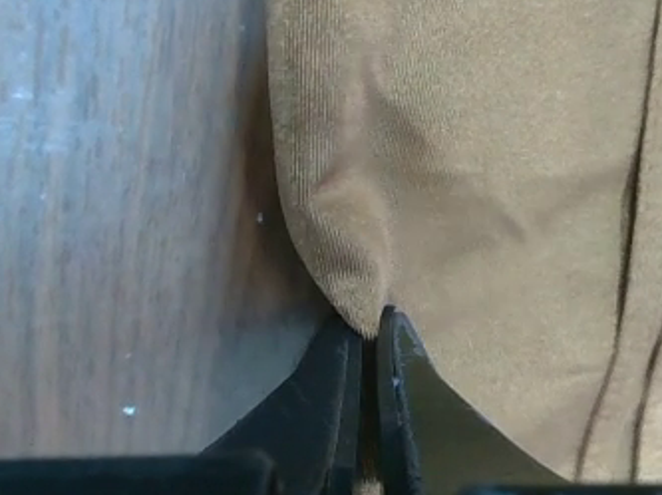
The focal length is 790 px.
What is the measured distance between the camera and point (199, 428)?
0.165 m

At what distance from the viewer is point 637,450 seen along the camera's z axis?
179 millimetres

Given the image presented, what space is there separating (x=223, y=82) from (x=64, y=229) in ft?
0.130

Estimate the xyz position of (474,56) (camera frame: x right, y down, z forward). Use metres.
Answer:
(0.026, -0.034, 0.138)

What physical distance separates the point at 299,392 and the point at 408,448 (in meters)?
0.023

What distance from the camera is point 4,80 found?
5.20 inches

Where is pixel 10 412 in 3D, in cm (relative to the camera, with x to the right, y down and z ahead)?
(-6.3, 3.2, 15.8)

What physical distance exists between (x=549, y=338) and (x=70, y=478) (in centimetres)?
14.3

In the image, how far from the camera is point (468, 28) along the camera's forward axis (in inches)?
5.38

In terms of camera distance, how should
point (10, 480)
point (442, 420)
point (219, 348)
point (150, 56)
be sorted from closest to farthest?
point (10, 480) → point (442, 420) → point (150, 56) → point (219, 348)

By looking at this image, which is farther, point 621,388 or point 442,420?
point 621,388

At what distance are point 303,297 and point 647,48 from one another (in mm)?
82

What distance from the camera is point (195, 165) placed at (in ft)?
0.467

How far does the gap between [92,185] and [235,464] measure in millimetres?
113

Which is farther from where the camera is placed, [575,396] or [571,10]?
[575,396]

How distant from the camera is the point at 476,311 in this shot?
0.160 metres

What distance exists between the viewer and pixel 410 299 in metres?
0.155

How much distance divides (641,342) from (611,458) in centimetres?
3.1

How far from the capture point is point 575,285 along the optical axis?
161mm

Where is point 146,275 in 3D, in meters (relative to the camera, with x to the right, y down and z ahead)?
(-0.035, 0.005, 0.150)

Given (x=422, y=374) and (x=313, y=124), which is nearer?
(x=422, y=374)

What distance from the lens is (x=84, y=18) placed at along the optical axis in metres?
0.130

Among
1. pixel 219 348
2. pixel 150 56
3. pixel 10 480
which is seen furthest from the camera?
pixel 219 348
